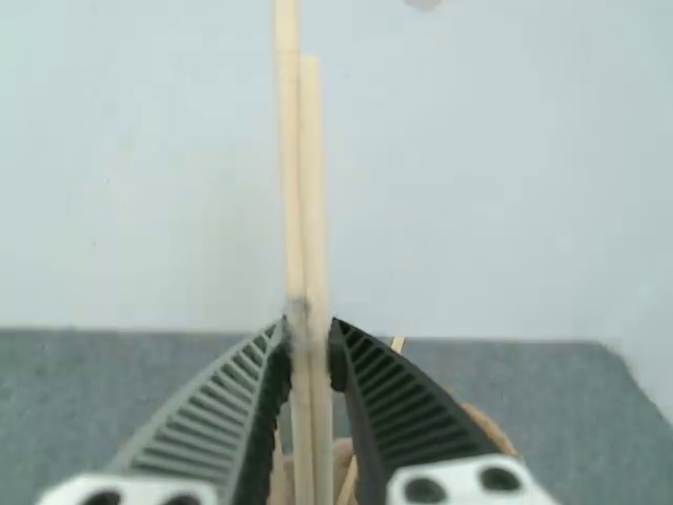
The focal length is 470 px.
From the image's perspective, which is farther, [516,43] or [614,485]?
[614,485]

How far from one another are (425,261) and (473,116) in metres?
0.164

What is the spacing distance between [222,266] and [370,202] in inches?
5.87

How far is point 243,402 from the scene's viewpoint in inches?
3.72

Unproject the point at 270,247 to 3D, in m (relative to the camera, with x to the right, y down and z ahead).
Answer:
(-0.059, -0.005, 0.439)

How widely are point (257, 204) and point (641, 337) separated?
1.953 feet

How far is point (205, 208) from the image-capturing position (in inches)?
15.49

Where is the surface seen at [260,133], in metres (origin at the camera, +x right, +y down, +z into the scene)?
(-0.057, -0.092, 0.365)

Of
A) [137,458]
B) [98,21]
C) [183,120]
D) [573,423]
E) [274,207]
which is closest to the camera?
[137,458]

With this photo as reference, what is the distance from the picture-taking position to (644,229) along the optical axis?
0.560 m

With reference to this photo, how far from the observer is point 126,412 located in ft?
1.313

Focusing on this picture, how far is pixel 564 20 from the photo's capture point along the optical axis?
369 millimetres

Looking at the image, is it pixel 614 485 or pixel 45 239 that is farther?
pixel 614 485

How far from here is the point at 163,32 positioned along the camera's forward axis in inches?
11.96

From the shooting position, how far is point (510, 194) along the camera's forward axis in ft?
1.566

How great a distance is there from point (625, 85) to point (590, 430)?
39.8 centimetres

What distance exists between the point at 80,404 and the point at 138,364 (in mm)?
59

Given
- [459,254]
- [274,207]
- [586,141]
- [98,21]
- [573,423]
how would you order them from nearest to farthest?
[98,21]
[274,207]
[586,141]
[459,254]
[573,423]

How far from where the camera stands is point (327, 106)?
1.205 feet

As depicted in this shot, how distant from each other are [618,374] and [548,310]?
0.180 meters

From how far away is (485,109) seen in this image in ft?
1.328

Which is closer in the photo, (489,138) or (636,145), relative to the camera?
(489,138)

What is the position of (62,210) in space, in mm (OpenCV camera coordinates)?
(-205, -32, 359)
